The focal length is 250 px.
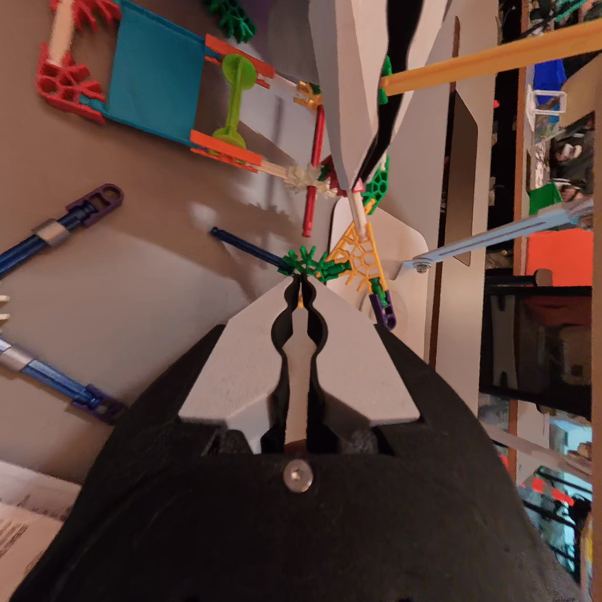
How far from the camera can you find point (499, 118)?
5.592 feet

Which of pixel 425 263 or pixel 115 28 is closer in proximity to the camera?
pixel 115 28

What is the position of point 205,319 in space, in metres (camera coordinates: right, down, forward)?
(-0.059, 0.012, 0.155)

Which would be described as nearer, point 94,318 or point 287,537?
point 287,537

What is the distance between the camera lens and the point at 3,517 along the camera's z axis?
0.302 ft

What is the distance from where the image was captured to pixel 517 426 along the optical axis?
1.186m

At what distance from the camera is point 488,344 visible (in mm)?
1125

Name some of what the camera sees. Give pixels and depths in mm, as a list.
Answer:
- teal panel (156, 78): 129 mm

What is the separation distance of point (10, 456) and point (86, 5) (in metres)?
0.205

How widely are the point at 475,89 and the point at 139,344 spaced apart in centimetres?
62.3

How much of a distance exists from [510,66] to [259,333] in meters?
0.115

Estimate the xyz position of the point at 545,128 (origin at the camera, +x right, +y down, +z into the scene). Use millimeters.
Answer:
(1424, -1008, 1472)

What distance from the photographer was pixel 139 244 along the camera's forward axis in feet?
0.443

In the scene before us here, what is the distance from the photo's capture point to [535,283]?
42.13 inches

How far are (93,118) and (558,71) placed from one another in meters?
2.414

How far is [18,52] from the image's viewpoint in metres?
0.109

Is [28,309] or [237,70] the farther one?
[237,70]

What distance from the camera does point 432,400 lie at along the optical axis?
0.224ft
